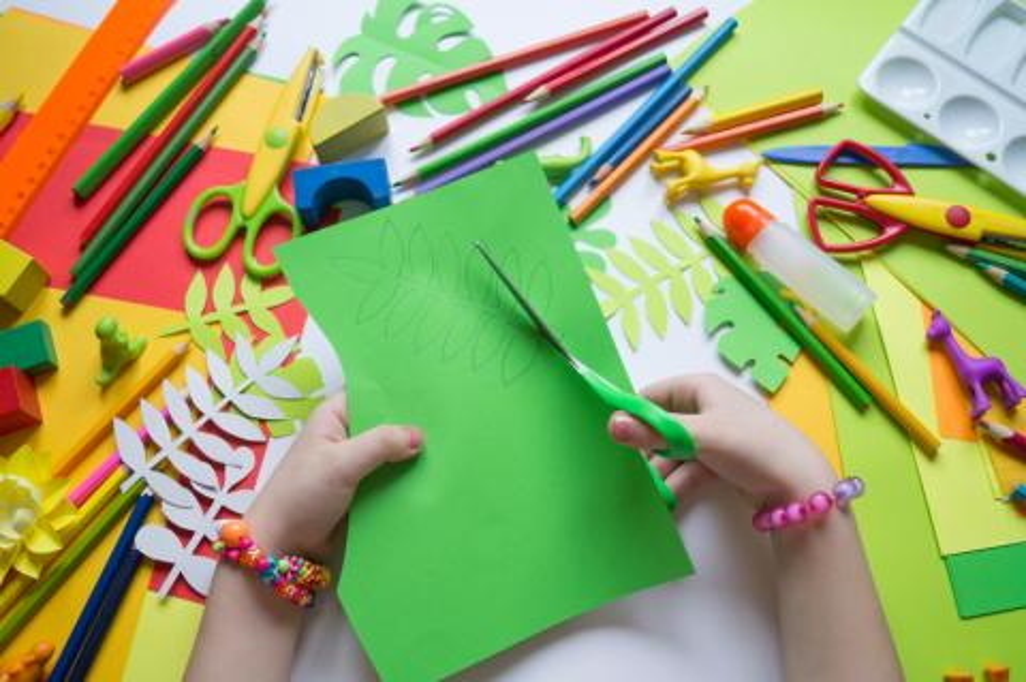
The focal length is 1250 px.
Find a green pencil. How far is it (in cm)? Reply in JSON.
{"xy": [533, 120], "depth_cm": 73.0}
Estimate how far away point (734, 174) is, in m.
0.720
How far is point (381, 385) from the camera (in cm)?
64.5
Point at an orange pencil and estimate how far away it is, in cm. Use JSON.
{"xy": [755, 129], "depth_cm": 72.8}
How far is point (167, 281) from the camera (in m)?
0.707
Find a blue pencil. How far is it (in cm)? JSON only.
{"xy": [646, 112], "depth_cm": 73.0}
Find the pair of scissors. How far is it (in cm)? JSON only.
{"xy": [605, 385], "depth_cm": 61.2}
